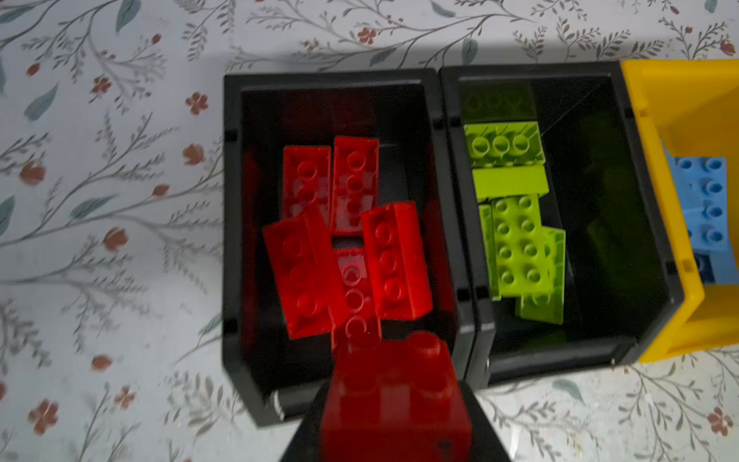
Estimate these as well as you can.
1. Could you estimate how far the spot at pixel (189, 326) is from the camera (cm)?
approx. 23 centimetres
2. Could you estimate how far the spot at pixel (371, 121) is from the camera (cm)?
approx. 22 centimetres
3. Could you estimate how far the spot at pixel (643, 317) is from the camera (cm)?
approx. 19 centimetres
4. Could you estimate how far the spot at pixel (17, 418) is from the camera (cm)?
approx. 22 centimetres
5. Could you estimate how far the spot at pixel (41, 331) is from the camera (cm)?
approx. 23 centimetres
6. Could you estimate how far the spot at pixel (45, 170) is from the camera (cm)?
approx. 24 centimetres
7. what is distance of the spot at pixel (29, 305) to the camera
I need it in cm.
approx. 23 centimetres
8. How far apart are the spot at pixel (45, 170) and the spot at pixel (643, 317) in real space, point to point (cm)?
approx. 41 centimetres
